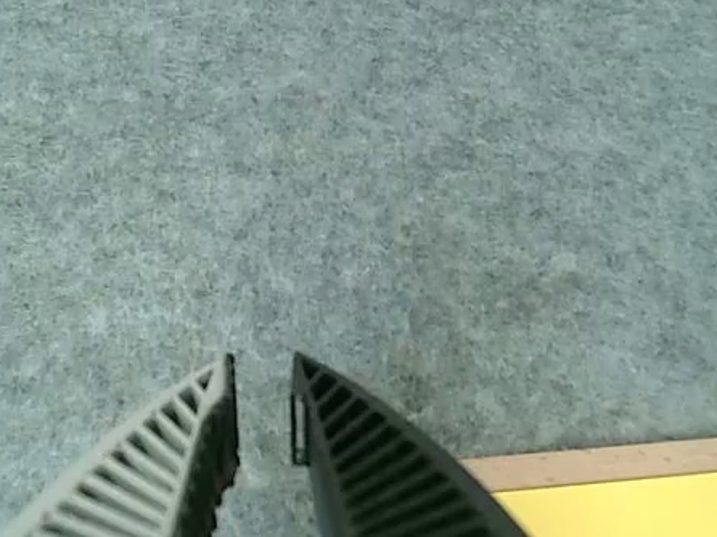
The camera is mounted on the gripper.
Work out how far the point at x=542, y=407 is from the camera's viewpoint. (in mm)
231

When you look at this photo, can you tell me which of the two, the point at x=642, y=21 or the point at x=428, y=373, is positioned farther away from the camera that took it?
point at x=642, y=21

Work out how far the point at x=476, y=417 is from the camera's viewpoint. (in mm)
225

Is the point at x=460, y=277 in excess of 100 mm from the lens? True or false?
true

Tell me the distance from the camera to the point at x=100, y=225. (in mm)
228

camera to the point at x=121, y=132 distance pls
(in mm)
245

